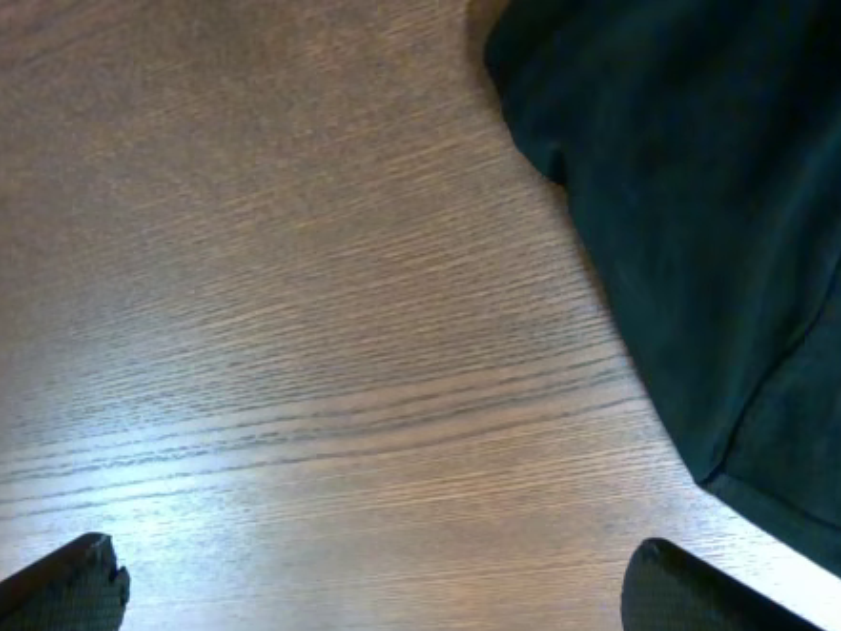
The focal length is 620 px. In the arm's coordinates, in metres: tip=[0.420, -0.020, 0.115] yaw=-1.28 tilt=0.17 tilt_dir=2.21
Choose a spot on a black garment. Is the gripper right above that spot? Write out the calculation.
Black garment: pixel (756, 132)
Going straight down, the gripper lands at: (434, 276)
Error right in the image ≈ 0.079 m
Error up in the image ≈ 0.050 m
Image right, in the arm's axes = (cos(yaw), sin(yaw)) = (cos(-1.28), sin(-1.28)) = (0.287, -0.958)
Image up, in the arm's axes = (-sin(yaw), cos(yaw)) = (0.958, 0.287)
Move = error right × image right + error up × image up = 0.079 × (0.287, -0.958) + 0.050 × (0.958, 0.287) = (0.071, -0.061) m
Goal = tip + move = (0.420, -0.020) + (0.071, -0.061) = (0.491, -0.081) m
Distance to move = √(0.071² + (-0.061)²) = 0.094 m
Lined up (within 0.02 m)? 0.094 ≥ 0.02, so no
